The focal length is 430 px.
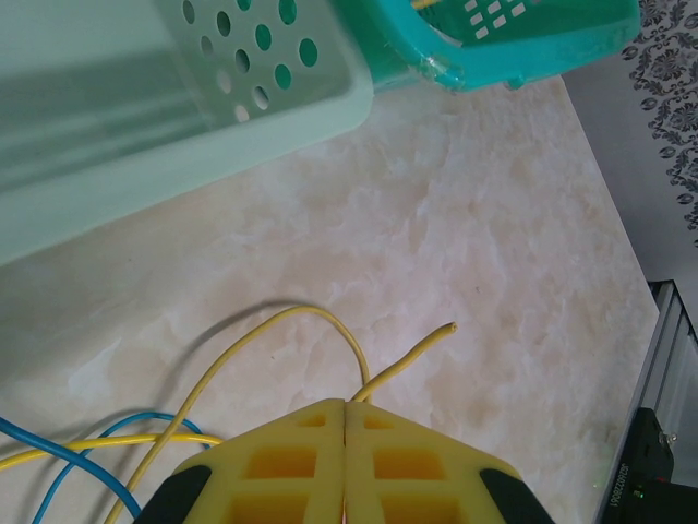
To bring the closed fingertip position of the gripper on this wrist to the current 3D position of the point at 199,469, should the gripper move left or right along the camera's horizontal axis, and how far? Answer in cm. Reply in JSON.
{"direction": "left", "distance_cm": 2.2}

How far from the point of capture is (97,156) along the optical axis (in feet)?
0.514

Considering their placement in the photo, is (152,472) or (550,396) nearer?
(152,472)

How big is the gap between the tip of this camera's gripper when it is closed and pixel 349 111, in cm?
8.6

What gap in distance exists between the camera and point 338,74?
133mm

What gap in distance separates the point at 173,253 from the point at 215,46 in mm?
83

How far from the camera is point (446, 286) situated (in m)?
0.268

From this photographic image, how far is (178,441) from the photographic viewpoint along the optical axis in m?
0.158

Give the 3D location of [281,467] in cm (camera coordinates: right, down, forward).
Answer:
(-1.0, 3.5, 7.3)

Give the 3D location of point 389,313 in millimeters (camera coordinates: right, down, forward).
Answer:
(26, 26, 235)

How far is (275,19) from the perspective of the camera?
141 millimetres

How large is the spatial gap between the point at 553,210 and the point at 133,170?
0.371 metres

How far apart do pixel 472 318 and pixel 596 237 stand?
0.229 meters

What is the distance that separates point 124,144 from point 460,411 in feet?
0.733

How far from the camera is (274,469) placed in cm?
7.3

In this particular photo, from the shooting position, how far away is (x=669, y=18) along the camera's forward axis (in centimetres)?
42.7

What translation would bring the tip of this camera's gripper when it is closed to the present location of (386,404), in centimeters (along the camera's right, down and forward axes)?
(2.2, 3.7, 12.8)

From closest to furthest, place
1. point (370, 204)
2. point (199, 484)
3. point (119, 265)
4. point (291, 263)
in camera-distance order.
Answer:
point (199, 484)
point (119, 265)
point (291, 263)
point (370, 204)

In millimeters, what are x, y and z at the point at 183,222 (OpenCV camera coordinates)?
(-64, -18, 174)

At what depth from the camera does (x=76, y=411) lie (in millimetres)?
141

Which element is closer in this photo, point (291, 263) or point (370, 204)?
point (291, 263)

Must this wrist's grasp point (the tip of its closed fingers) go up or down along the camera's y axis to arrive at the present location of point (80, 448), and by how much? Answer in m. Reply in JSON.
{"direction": "down", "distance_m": 0.025}

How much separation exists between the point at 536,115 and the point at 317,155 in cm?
26.5

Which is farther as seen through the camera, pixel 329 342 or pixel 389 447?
pixel 329 342

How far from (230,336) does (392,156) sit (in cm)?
14.7

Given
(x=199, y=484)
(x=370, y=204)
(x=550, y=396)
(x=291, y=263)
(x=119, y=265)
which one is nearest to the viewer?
(x=199, y=484)

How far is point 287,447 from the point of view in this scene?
0.235 feet
